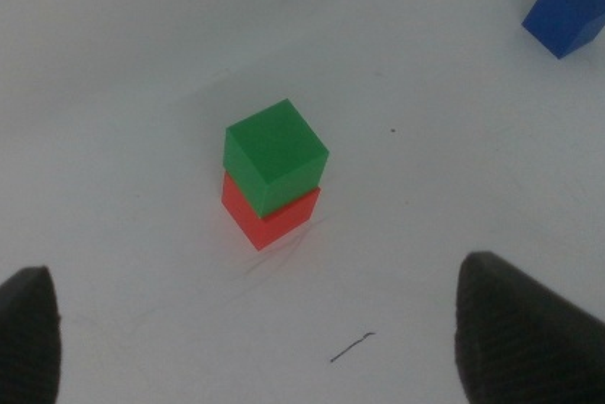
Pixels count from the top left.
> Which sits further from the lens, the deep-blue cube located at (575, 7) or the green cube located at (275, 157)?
the deep-blue cube
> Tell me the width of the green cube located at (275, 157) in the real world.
6.5 centimetres
